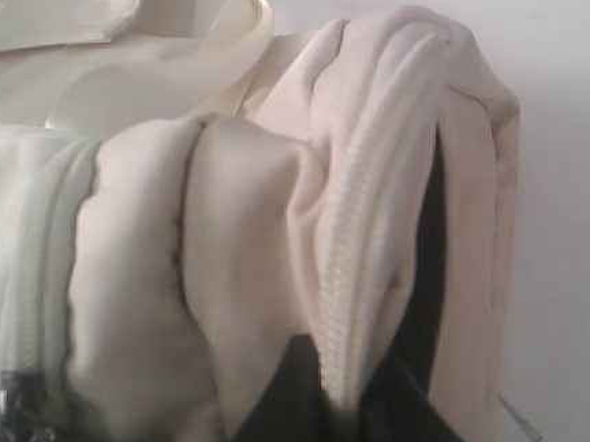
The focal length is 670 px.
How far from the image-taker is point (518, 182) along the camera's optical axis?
305 millimetres

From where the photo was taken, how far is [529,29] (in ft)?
1.069

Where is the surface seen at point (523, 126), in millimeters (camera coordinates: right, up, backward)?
(107, 45, -313)

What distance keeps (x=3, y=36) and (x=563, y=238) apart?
1.023 ft

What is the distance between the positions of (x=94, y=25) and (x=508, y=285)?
0.832 feet

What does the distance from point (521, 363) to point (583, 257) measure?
0.179ft

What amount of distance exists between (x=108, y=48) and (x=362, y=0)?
0.134m

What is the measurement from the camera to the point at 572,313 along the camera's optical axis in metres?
0.285

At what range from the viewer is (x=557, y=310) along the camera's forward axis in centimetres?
28.7

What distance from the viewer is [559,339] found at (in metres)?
0.283

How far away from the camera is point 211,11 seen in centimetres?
36.9

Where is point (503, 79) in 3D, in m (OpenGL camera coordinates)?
(0.101, 0.068, -0.323)

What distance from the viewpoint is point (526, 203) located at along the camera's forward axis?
0.994 feet

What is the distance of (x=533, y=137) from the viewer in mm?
311

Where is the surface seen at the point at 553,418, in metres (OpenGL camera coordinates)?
(0.108, -0.082, -0.276)

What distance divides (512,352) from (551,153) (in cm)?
9.3

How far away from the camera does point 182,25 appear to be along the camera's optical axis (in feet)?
1.220
